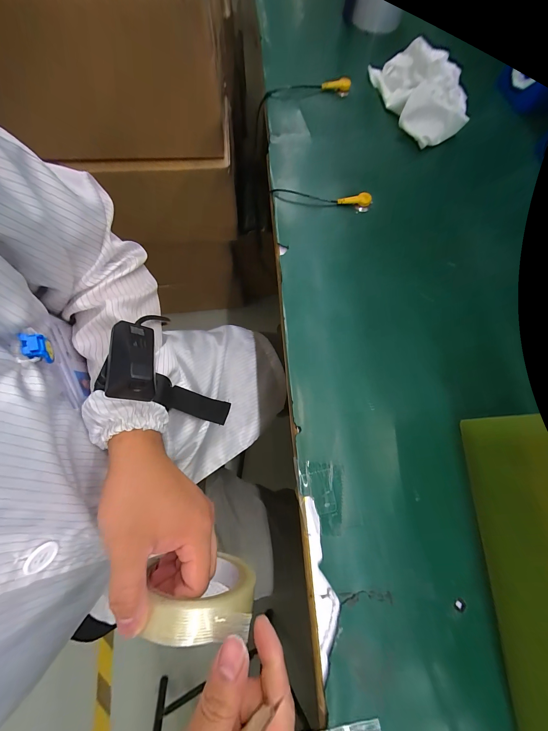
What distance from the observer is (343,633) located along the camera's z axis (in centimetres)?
21.7

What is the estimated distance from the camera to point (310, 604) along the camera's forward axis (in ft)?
0.74

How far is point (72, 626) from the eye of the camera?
0.24 metres

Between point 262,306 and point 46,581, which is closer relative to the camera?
point 46,581

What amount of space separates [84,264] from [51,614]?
0.29 m

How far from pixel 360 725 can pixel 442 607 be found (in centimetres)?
10.6

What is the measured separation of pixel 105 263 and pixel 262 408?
292mm

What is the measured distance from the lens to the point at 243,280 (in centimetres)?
85.7

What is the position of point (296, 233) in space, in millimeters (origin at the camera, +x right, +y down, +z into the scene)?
(28, -160, 322)

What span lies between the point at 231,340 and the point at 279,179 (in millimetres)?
240

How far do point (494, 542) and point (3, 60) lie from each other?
115.7cm

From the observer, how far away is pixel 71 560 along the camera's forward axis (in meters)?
0.21

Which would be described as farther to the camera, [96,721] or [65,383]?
[96,721]

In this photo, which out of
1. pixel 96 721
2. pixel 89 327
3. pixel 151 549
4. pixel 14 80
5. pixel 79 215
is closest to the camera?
pixel 151 549

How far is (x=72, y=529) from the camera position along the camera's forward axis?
195mm

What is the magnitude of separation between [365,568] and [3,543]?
0.26m

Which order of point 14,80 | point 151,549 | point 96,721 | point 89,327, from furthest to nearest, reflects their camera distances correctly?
point 96,721 > point 14,80 > point 89,327 > point 151,549

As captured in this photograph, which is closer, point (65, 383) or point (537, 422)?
point (537, 422)

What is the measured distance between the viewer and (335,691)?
0.680 feet

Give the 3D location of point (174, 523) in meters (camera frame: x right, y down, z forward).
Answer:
(-0.071, 0.113, 0.190)

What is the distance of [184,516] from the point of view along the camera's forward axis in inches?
7.68

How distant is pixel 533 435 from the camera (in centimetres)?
20.0

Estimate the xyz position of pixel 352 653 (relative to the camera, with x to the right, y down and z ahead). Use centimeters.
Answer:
(6.3, 23.1, 21.3)
